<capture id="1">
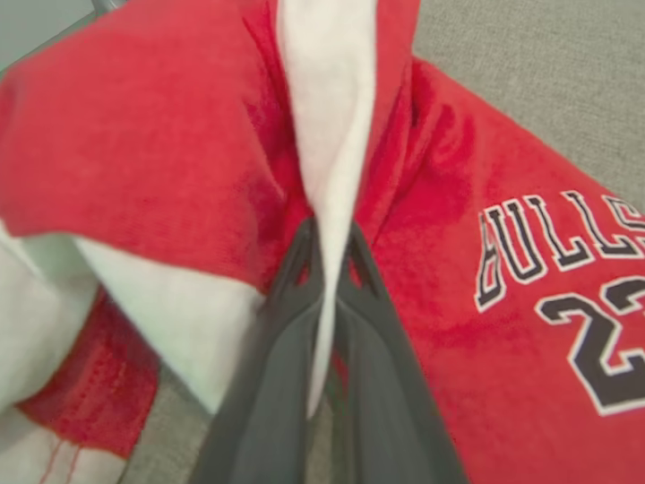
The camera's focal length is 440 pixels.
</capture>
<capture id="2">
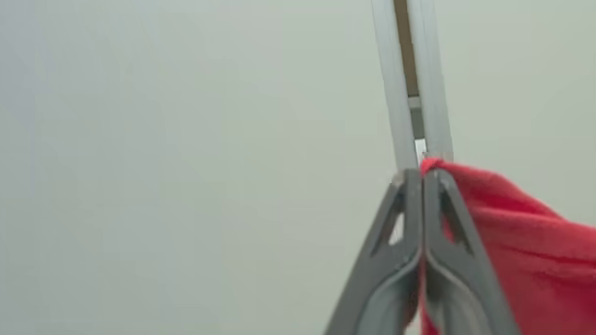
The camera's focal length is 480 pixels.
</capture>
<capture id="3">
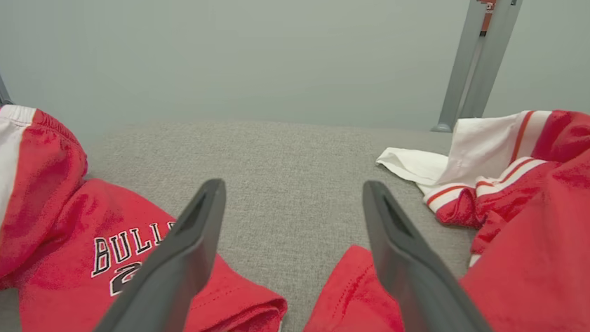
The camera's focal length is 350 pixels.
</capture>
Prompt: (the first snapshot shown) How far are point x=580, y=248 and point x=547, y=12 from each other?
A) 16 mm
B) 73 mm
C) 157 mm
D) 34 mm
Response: C)

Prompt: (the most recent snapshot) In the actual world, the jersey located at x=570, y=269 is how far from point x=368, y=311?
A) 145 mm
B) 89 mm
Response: B)

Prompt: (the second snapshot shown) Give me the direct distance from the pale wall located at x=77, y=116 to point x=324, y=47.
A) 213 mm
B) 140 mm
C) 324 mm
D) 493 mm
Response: C)

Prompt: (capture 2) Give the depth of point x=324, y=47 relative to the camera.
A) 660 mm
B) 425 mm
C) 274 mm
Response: A)

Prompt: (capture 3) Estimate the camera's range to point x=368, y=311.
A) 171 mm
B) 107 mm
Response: A)

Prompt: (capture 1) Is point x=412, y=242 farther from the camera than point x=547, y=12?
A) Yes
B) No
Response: B)

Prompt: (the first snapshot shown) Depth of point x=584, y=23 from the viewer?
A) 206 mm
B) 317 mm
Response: A)

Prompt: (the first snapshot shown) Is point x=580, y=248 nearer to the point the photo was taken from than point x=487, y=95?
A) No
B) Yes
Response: B)

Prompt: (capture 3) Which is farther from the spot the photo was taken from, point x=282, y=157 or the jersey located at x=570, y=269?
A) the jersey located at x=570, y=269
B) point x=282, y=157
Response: B)

